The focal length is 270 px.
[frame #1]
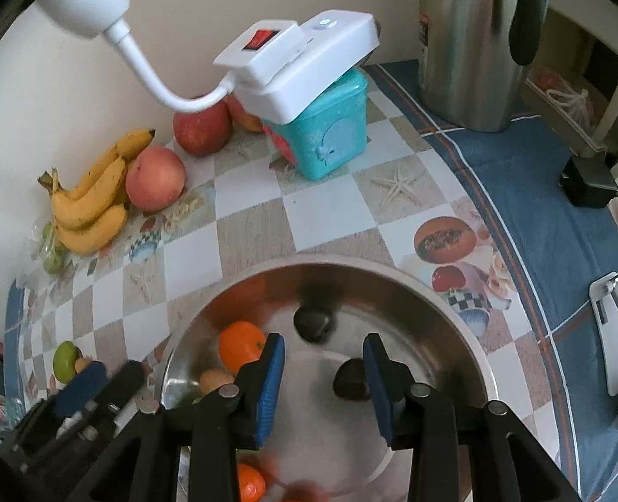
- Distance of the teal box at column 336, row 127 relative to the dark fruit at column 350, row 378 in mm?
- 177 mm
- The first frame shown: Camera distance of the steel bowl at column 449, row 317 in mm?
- 135 mm
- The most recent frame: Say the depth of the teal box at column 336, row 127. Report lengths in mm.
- 190 mm
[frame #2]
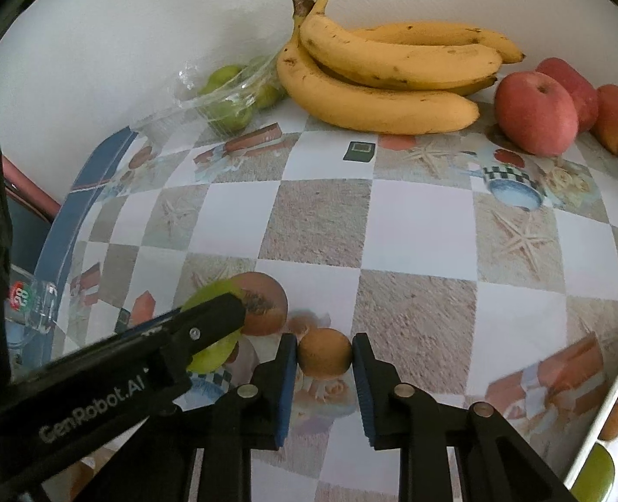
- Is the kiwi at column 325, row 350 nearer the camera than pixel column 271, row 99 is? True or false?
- true
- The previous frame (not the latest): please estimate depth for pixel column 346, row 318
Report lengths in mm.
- 177 mm
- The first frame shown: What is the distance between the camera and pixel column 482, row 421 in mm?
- 54 mm
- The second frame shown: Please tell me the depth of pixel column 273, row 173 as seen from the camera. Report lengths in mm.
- 196 mm
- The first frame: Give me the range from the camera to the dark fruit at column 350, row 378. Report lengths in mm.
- 142 mm
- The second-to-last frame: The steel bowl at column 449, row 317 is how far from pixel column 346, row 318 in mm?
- 70 mm
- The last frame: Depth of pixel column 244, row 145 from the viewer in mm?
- 226 mm
